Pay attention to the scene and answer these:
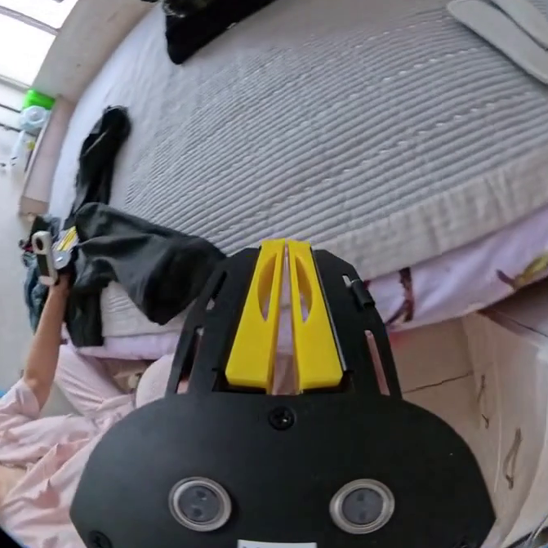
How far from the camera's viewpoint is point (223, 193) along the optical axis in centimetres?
27.3

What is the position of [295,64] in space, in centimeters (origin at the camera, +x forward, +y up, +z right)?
(22.1, 27.9, 2.6)

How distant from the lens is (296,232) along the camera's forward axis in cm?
22.5

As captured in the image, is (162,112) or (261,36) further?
(162,112)

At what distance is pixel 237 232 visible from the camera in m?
0.260

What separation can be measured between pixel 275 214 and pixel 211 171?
0.126 metres

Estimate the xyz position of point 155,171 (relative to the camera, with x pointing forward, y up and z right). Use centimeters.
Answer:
(35.8, 18.0, -22.1)

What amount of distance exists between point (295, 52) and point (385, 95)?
163 mm

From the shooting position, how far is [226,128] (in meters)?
0.277

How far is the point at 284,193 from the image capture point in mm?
231

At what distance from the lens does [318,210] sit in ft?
0.698

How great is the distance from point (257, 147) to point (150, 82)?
21.96 inches

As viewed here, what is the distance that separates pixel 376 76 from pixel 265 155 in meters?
0.160

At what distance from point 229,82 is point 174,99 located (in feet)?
0.542

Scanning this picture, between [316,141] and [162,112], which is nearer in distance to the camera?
[316,141]

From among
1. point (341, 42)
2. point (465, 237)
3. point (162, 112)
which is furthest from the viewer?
point (162, 112)

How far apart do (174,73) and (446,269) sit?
2.140ft

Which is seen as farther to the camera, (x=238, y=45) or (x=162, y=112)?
(x=162, y=112)

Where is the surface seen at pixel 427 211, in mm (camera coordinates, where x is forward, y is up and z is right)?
(162, 50, 131)

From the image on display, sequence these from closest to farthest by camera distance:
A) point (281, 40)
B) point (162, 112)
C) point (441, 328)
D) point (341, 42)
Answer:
point (341, 42), point (281, 40), point (162, 112), point (441, 328)

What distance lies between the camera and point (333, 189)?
0.204m

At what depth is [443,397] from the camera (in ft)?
1.944

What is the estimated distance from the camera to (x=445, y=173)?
150 millimetres
